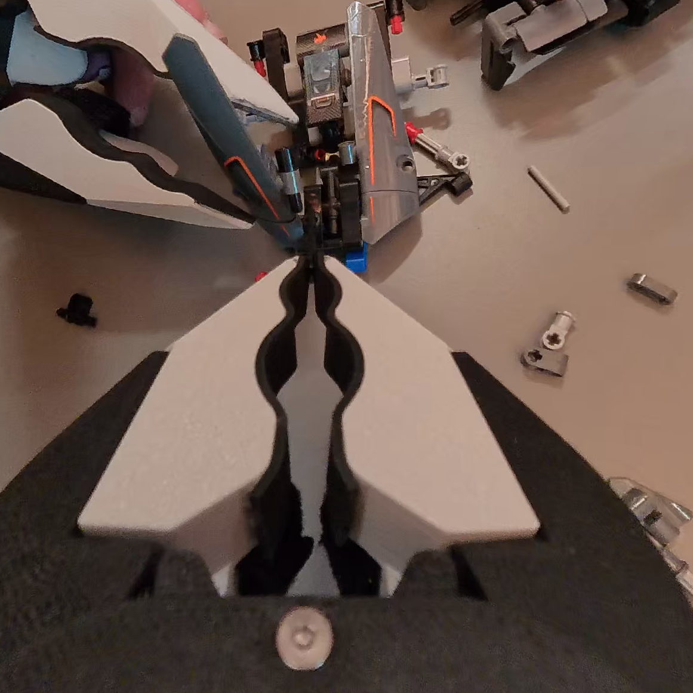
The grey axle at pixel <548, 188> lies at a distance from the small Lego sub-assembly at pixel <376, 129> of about 75 millimetres.
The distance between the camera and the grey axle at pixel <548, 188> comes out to 201 millimetres.
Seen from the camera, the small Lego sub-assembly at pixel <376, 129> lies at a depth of 191 millimetres.
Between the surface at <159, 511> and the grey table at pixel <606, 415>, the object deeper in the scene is the grey table at pixel <606, 415>.
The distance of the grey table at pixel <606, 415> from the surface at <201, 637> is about 172 millimetres.
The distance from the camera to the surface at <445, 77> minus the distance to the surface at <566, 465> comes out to 130 millimetres.
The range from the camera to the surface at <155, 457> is 73 millimetres.
